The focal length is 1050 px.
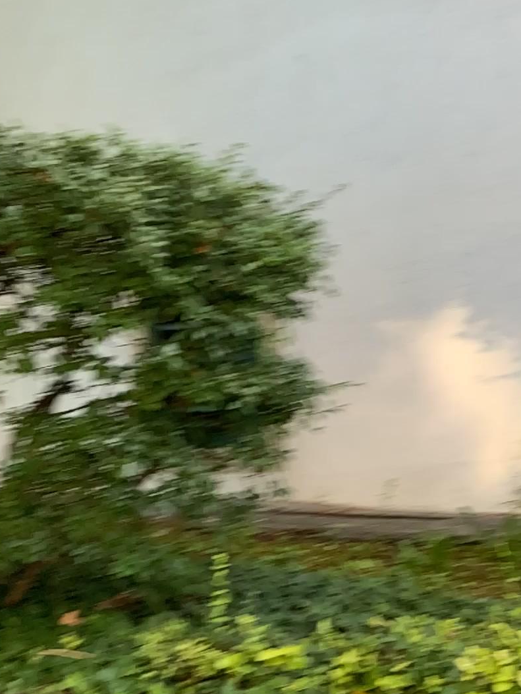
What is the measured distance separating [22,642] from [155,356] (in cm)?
91

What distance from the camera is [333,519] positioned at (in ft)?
13.6

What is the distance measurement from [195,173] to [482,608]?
140cm

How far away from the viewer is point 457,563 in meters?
3.51

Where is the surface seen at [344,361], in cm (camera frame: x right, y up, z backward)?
(25, -4, -311)

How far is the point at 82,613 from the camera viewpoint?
10.4 feet

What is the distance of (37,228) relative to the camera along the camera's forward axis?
2854 mm

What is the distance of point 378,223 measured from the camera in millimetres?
3666

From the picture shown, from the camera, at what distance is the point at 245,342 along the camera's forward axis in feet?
9.12

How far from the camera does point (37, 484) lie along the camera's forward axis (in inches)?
128

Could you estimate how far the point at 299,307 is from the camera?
112 inches

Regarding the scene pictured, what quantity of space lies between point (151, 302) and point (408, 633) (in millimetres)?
1089

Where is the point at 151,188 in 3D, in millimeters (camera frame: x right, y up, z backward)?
(-274, 398, -2683)

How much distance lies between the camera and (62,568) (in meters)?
3.36

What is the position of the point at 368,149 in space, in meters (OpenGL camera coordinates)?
(0.38, 0.69, -3.67)

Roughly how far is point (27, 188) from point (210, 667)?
4.45 feet
